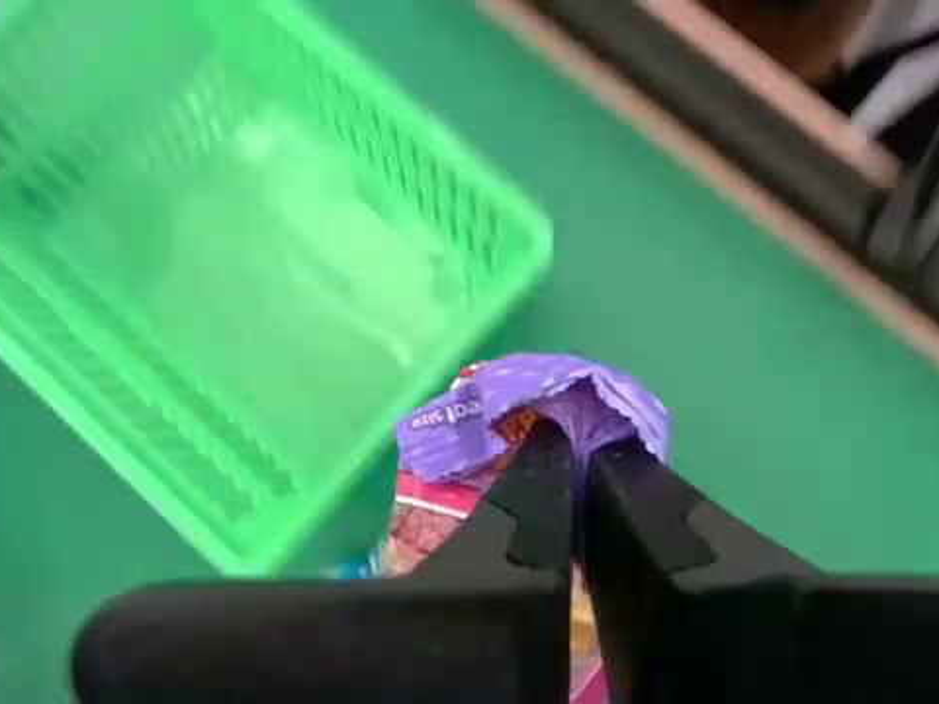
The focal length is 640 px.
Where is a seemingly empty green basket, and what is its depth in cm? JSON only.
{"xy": [177, 257], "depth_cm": 21.1}
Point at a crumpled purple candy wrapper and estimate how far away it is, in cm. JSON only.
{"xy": [527, 415], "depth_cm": 10.1}
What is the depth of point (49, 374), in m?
0.15
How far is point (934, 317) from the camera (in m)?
0.20
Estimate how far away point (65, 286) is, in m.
0.19
